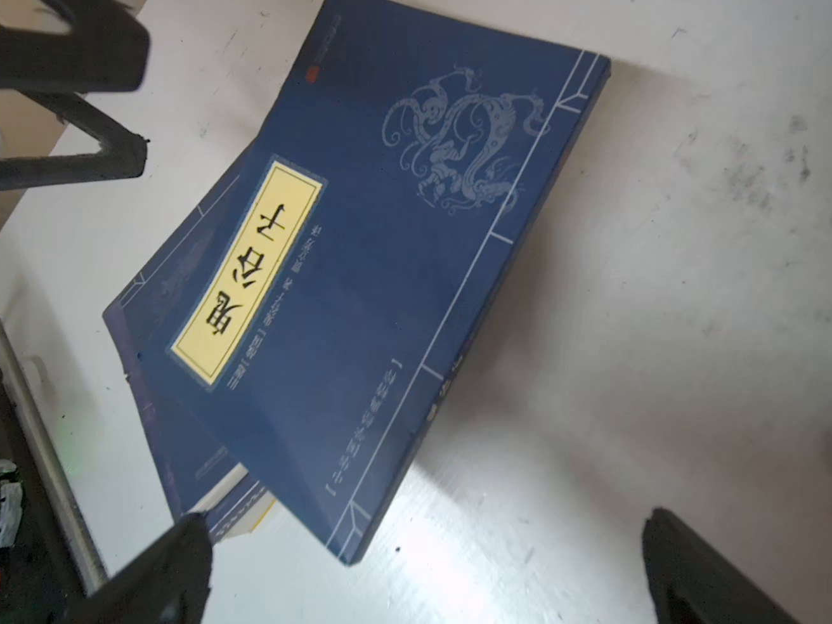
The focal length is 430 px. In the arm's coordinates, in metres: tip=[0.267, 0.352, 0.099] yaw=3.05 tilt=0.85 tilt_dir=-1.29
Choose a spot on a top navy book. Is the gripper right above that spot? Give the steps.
Top navy book: pixel (375, 210)
Spot straight below the gripper: (503, 497)
Gap right in the picture ≈ -0.031 m
Gap up in the picture ≈ 0.100 m
Picture right, in the arm's axes = (cos(yaw), sin(yaw)) = (cos(3.05), sin(3.05)) = (-0.996, 0.091)
Picture up, in the arm's axes = (-sin(yaw), cos(yaw)) = (-0.091, -0.996)
Move = gap right × picture right + gap up × picture up = -0.031 × (-0.996, 0.091) + 0.100 × (-0.091, -0.996) = (0.022, -0.102) m
Target = tip + move = (0.267, 0.352) + (0.022, -0.102) = (0.289, 0.250) m
Distance to move = √(0.022² + (-0.102)²) = 0.104 m
Lined up (within 0.02 m)? 0.104 ≥ 0.02, so no
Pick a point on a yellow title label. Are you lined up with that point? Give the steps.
Yellow title label: pixel (210, 337)
Spot straight below the gripper: (503, 497)
Gap right in the picture ≈ -0.109 m
Gap up in the picture ≈ 0.059 m
Picture right, in the arm's axes = (cos(yaw), sin(yaw)) = (cos(3.05), sin(3.05)) = (-0.996, 0.091)
Picture up, in the arm's axes = (-sin(yaw), cos(yaw)) = (-0.091, -0.996)
Move = gap right × picture right + gap up × picture up = -0.109 × (-0.996, 0.091) + 0.059 × (-0.091, -0.996) = (0.103, -0.069) m
Target = tip + move = (0.267, 0.352) + (0.103, -0.069) = (0.370, 0.283) m
Distance to move = √(0.103² + (-0.069)²) = 0.124 m
Lined up (within 0.02 m)? 0.124 ≥ 0.02, so no
